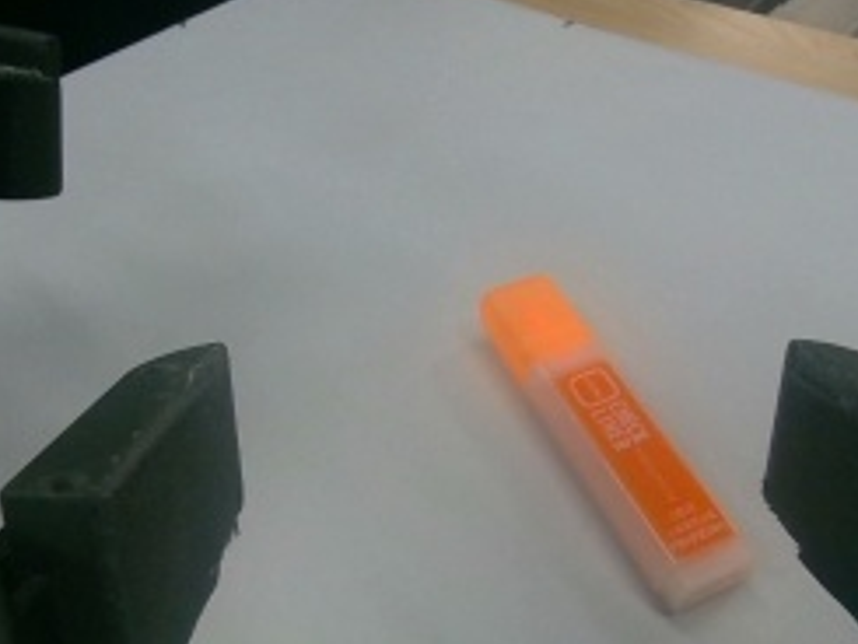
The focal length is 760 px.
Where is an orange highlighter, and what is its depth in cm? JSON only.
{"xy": [677, 530], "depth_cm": 18.7}
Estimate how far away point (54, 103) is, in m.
0.145
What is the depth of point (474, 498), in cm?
21.7
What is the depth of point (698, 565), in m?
0.182
